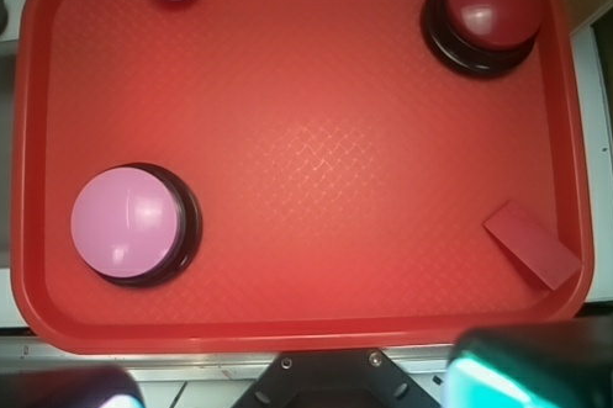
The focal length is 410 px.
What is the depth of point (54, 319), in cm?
28.0
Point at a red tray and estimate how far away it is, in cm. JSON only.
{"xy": [297, 139], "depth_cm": 29.8}
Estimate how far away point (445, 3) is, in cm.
27.8
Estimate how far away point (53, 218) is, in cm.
29.1
